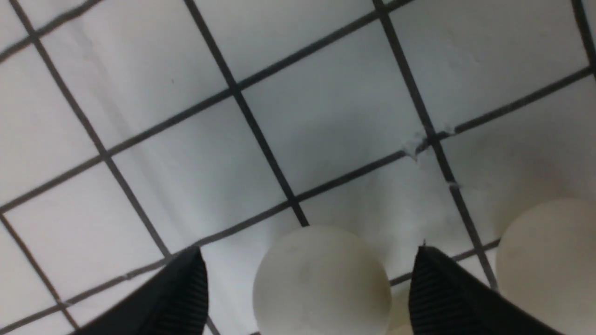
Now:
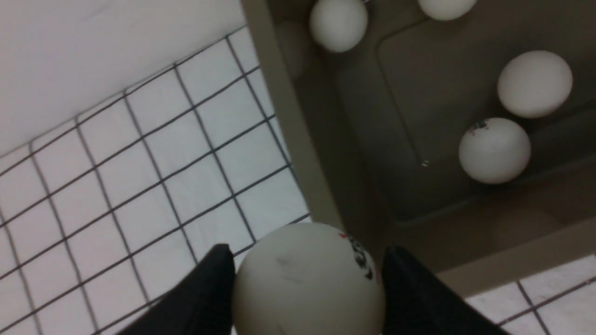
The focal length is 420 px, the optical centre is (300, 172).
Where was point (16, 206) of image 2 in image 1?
out of view
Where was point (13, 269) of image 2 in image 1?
out of view
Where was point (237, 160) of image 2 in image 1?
out of view
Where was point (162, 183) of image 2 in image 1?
out of view
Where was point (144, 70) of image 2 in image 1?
out of view
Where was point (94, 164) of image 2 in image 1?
out of view
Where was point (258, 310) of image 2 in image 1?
moved
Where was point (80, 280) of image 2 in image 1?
out of view
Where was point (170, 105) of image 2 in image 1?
out of view
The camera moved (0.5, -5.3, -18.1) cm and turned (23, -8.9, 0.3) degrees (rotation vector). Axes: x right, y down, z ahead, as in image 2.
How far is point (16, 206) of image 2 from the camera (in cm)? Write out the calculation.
Match in image 1: out of view, so can't triangulate
Depth by eye ≈ 36.9 cm
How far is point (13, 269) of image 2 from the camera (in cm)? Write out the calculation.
Match in image 1: out of view, so can't triangulate
Depth by eye ≈ 36.0 cm
